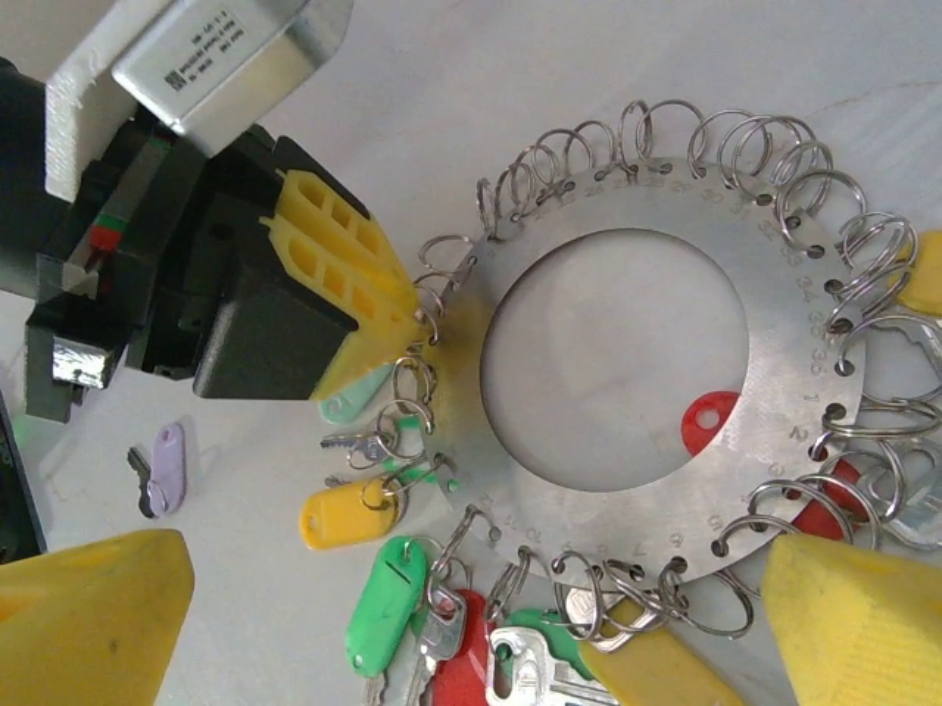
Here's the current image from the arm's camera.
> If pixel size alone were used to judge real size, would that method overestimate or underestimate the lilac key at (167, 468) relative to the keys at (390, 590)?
underestimate
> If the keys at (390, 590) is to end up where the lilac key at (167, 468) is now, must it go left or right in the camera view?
left
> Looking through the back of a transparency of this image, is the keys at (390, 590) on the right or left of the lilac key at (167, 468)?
left
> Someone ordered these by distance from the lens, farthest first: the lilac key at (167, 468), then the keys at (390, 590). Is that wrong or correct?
correct
